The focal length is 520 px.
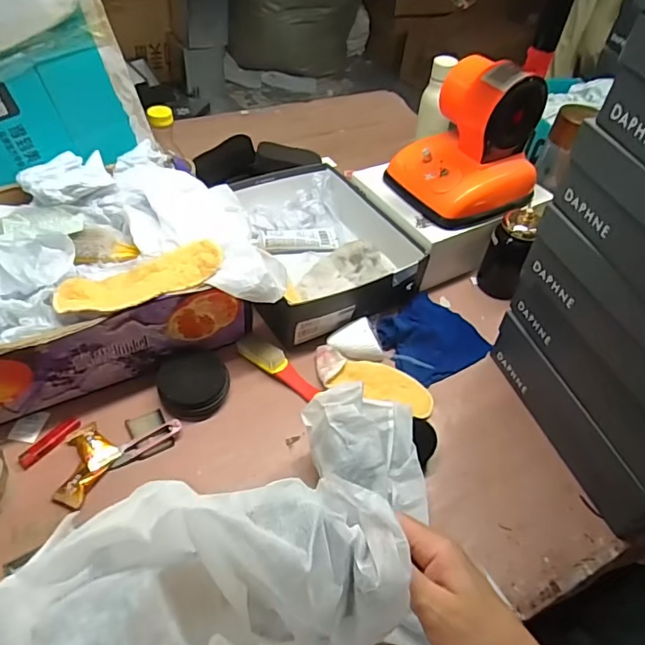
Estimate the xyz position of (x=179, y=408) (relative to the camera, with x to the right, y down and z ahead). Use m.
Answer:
(-0.188, 0.113, 0.680)

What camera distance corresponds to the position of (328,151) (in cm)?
118.7

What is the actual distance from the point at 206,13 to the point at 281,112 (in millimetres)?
1531

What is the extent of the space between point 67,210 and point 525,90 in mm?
682

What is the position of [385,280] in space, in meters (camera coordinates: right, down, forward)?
(0.097, -0.064, 0.794)

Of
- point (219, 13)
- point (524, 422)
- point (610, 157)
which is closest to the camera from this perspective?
point (610, 157)

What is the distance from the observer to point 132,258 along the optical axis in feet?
2.288

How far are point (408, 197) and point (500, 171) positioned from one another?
0.151 meters

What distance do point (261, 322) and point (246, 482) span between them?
255 millimetres

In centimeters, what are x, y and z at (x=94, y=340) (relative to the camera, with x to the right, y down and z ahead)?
(-27.6, 2.1, 62.7)

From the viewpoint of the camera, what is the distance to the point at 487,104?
761 millimetres

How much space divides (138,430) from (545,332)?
0.541 metres

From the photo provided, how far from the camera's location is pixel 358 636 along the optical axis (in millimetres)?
322

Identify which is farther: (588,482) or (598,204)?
(588,482)

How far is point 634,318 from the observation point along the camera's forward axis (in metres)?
0.497

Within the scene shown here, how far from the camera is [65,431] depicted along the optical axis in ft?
2.153

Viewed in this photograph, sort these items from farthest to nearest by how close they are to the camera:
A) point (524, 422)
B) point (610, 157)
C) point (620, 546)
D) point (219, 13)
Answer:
point (219, 13), point (524, 422), point (620, 546), point (610, 157)

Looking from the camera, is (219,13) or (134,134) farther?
(219,13)

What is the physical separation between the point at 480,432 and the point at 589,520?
6.44 inches

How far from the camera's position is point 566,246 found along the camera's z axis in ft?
1.856

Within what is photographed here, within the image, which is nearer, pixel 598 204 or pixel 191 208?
pixel 598 204

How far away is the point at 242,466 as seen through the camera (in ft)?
2.122

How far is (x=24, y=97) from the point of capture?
700 mm
